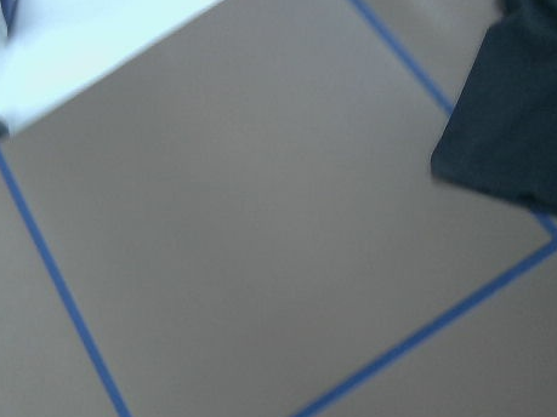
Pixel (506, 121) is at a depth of 545mm.
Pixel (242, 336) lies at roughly 503mm from the camera.
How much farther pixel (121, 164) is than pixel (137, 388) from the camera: 81mm.
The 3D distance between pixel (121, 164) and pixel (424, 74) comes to 315mm.
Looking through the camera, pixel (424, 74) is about 574mm away.
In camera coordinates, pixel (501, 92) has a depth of 556mm.
